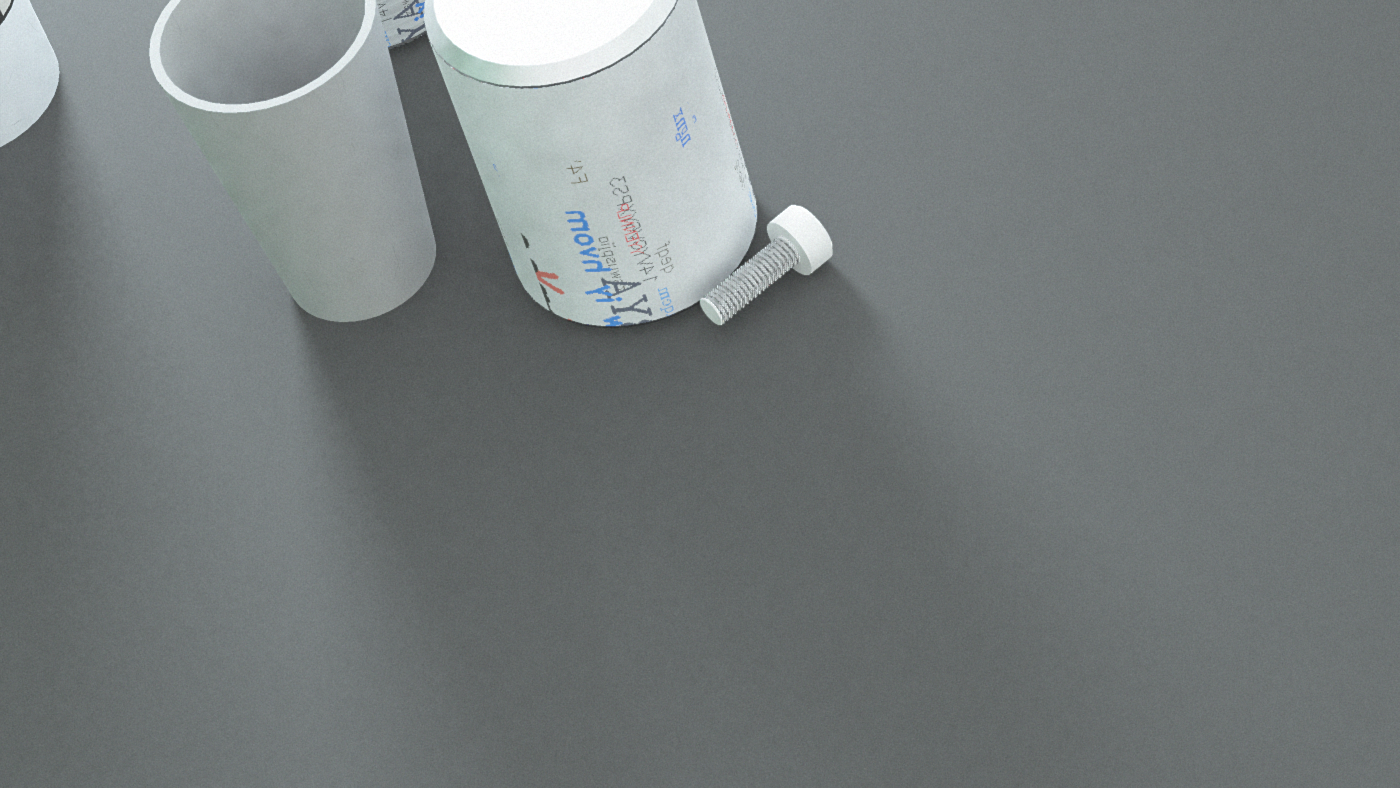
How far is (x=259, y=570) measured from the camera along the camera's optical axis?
1067 mm

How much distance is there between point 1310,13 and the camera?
111.9 centimetres

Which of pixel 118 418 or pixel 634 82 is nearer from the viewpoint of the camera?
pixel 634 82

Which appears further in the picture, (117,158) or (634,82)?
(117,158)

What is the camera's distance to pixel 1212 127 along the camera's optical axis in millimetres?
1098

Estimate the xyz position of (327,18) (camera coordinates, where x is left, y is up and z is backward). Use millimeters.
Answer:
(108, 109, -1093)

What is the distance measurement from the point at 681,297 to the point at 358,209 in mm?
96

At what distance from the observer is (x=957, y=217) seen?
1.097 meters

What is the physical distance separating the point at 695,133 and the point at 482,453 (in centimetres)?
11.2

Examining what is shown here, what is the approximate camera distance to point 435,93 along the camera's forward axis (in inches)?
46.32

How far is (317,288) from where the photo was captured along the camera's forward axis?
3.639ft

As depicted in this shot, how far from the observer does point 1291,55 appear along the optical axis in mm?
1110

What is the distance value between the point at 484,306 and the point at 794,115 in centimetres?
11.2

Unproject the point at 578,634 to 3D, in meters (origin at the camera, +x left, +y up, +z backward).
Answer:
(0.033, -0.066, -1.029)

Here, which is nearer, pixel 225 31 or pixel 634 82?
pixel 634 82

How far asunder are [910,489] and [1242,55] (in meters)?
0.181

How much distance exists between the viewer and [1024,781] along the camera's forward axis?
3.175 ft
